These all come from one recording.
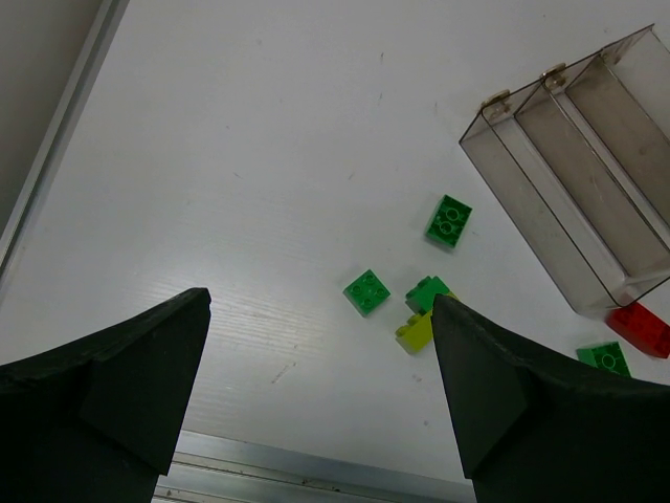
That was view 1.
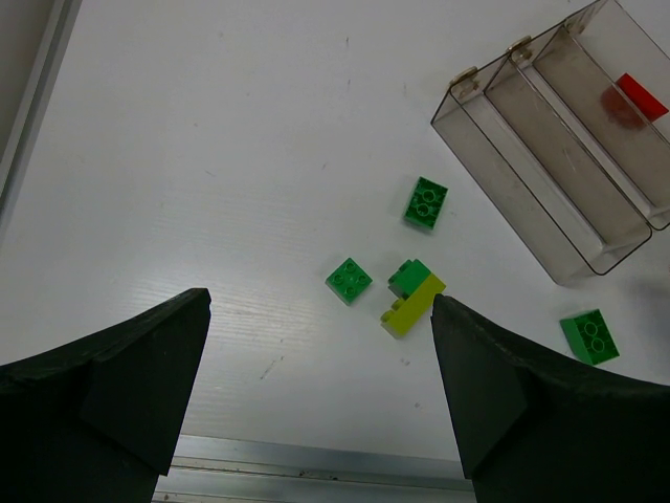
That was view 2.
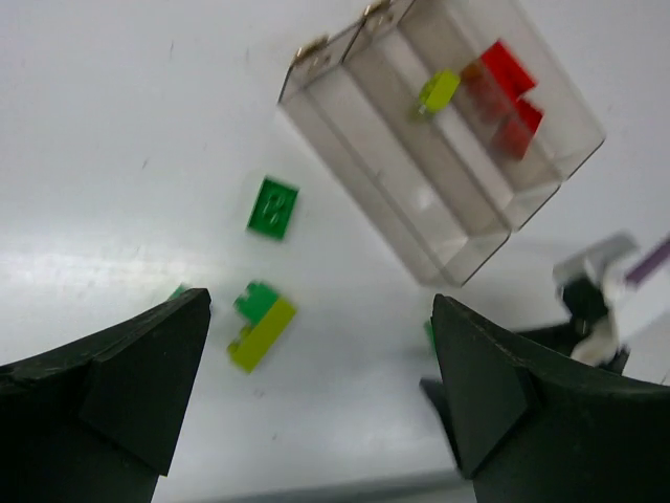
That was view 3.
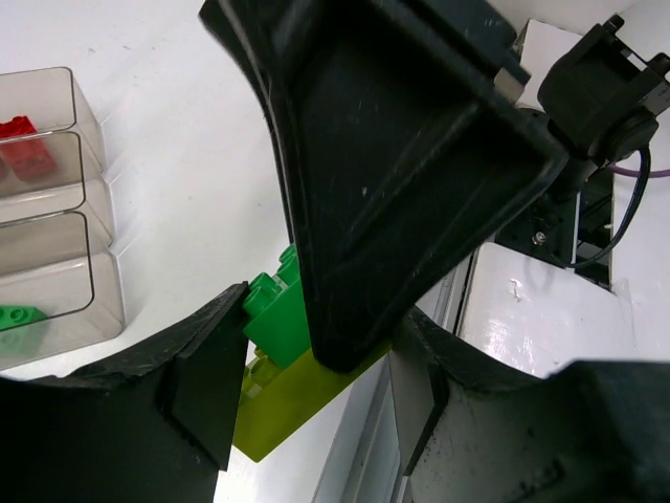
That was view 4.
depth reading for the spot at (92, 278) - 0.260m.
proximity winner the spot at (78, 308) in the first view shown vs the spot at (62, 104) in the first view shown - The spot at (78, 308) in the first view shown.
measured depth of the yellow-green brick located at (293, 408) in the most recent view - 0.134m.
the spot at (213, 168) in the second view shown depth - 0.415m.
